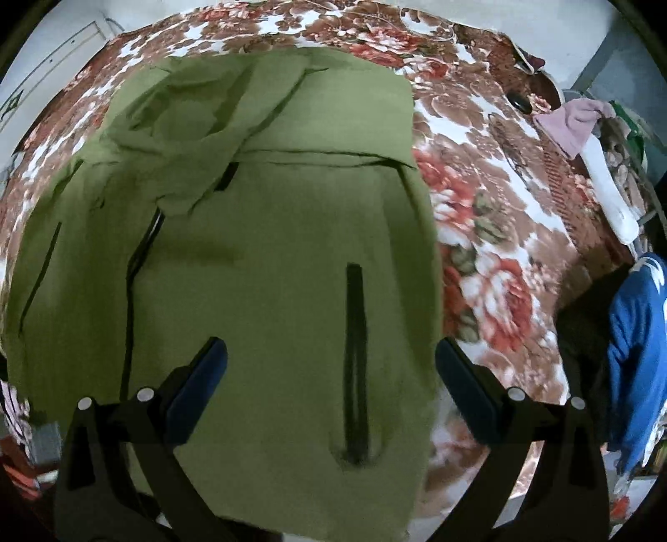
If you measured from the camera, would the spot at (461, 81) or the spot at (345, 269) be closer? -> The spot at (345, 269) is closer to the camera.
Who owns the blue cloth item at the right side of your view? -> Can't tell from the photo.
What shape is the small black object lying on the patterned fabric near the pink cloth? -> Roughly oval.
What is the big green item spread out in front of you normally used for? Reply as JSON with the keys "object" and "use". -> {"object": "green garment", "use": "wearing on the body as clothing"}
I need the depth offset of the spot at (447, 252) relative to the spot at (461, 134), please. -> That's about -10.1cm.
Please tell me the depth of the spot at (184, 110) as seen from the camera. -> Maybe 27.2cm.
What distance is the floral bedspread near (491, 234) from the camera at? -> 29.8cm from the camera.
